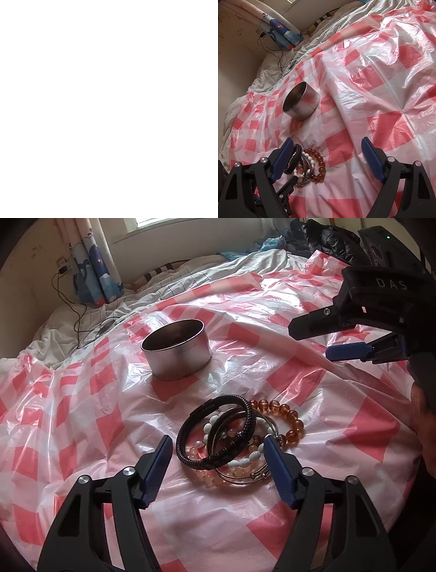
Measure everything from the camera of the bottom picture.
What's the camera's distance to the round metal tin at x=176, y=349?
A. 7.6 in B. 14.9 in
A
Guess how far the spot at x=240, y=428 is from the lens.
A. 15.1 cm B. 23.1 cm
A
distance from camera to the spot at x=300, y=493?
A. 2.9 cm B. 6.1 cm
B
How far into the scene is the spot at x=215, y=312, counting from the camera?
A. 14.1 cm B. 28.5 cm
B
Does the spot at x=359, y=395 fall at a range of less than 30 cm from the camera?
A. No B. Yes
B
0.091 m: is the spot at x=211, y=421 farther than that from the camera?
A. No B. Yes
B
